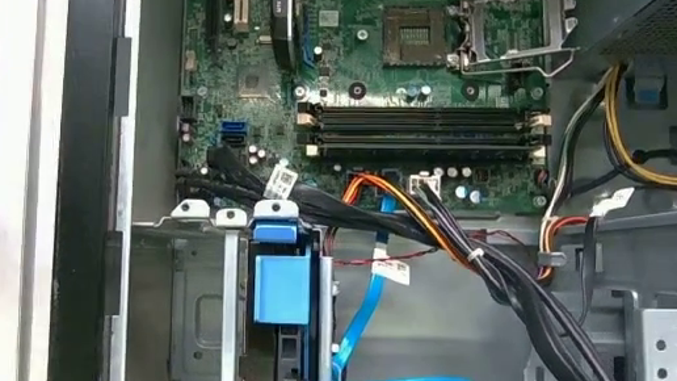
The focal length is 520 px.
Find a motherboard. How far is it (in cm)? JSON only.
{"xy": [337, 58], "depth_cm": 35.3}
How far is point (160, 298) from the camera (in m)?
0.330
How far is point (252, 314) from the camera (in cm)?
20.7
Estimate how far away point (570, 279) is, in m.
0.294
